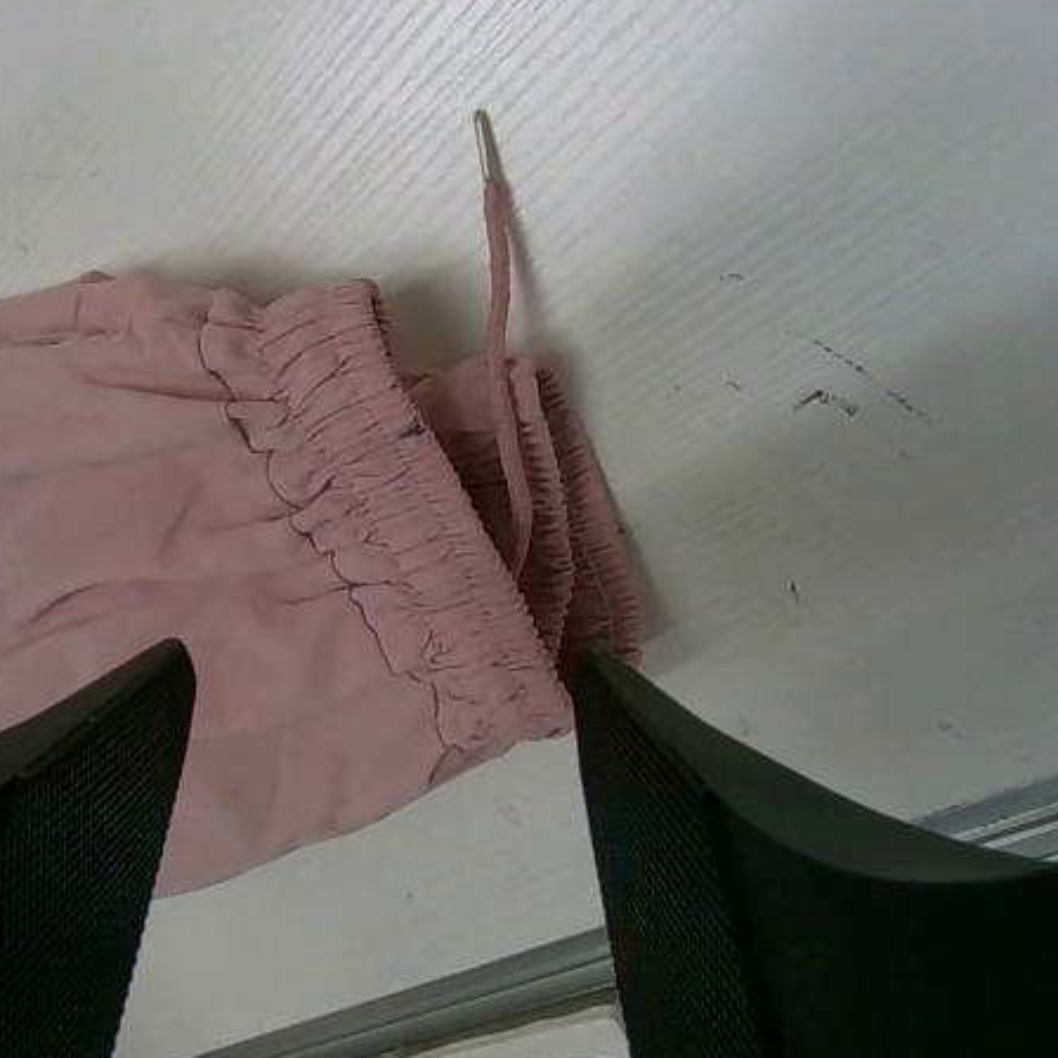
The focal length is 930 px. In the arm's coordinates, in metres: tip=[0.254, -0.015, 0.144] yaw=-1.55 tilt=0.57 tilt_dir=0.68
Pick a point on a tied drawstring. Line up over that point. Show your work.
Tied drawstring: at (499, 386)
Going straight down, the gripper lands at: (564, 432)
Offset right in the image: about -0.016 m
Offset up in the image: about 0.014 m
Image right, in the arm's axes = (cos(yaw), sin(yaw)) = (cos(-1.55), sin(-1.55)) = (0.021, -1.000)
Image up, in the arm's axes = (-sin(yaw), cos(yaw)) = (1.000, 0.021)
Move = offset right * image right + offset up * image up = -0.016 * (0.021, -1.000) + 0.014 * (1.000, 0.021) = (0.014, 0.016) m
Goal = tip + move = (0.254, -0.015) + (0.014, 0.016) = (0.268, 0.001) m
Length of the move = sqrt(0.014^2 + 0.016^2) = 0.021 m
Lined up to begin with (within 0.02 m)? 0.021 >= 0.02, so no
